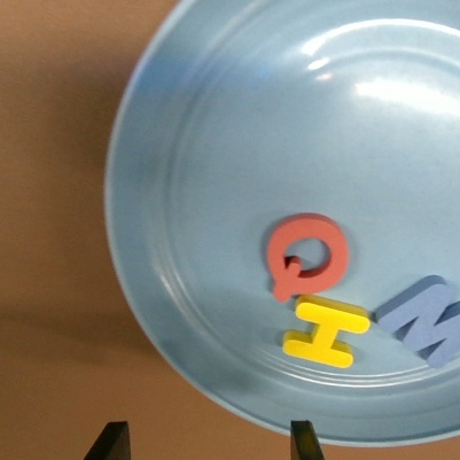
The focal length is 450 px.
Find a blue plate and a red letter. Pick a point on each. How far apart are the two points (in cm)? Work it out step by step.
Blue plate: at (436, 125), depth ≈ 15.8 cm
Red letter: at (303, 226), depth ≈ 17.1 cm
Difference across the image ≈ 5.8 cm
Depth difference = 17.1 - 15.8 = 1.3 cm
Distance = sqrt(difference across the image^2 + depth difference^2) = sqrt(5.8^2 + 1.3^2) = 5.9 cm
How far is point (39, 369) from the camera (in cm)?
22.7
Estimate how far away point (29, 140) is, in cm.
17.7
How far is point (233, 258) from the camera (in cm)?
18.6
